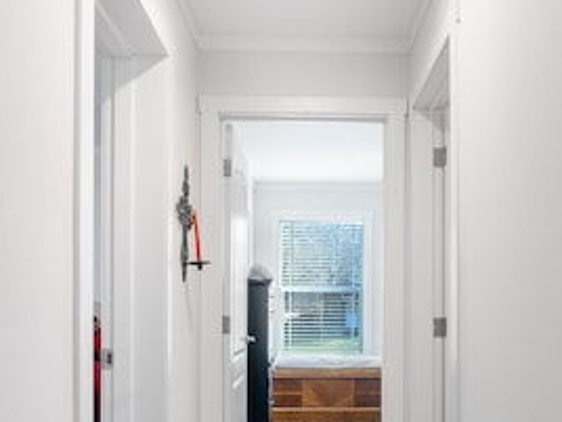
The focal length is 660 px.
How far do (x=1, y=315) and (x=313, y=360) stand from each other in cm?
556

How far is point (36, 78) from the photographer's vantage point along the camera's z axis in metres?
1.41

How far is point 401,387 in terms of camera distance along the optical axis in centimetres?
306

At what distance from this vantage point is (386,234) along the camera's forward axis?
125 inches

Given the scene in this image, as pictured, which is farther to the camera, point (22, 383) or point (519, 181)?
point (519, 181)

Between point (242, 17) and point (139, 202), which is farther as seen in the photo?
point (242, 17)

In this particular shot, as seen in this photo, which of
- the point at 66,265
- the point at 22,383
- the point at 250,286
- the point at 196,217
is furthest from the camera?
the point at 250,286

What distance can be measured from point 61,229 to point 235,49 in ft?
6.82

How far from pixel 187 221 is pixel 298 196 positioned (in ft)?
14.8

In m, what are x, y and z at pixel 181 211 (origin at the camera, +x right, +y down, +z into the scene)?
(-0.43, 0.01, 2.90)

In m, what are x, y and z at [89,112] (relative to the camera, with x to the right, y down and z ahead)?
(-0.46, -0.23, 1.67)

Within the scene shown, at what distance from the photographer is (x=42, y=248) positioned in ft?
4.55

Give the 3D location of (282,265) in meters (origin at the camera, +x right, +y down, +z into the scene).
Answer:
(0.02, 0.63, 7.37)

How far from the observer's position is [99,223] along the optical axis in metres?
2.56

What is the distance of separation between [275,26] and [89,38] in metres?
1.67

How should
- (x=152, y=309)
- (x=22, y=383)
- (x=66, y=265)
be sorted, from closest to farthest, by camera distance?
(x=22, y=383) < (x=66, y=265) < (x=152, y=309)

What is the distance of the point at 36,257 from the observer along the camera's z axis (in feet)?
4.44

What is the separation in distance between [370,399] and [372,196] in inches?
93.6

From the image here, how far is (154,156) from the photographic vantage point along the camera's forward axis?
8.61ft

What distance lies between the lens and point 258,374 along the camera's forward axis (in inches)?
174

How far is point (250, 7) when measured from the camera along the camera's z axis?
308 centimetres

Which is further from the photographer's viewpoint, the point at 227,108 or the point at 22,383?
the point at 227,108

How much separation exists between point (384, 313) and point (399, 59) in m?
1.25
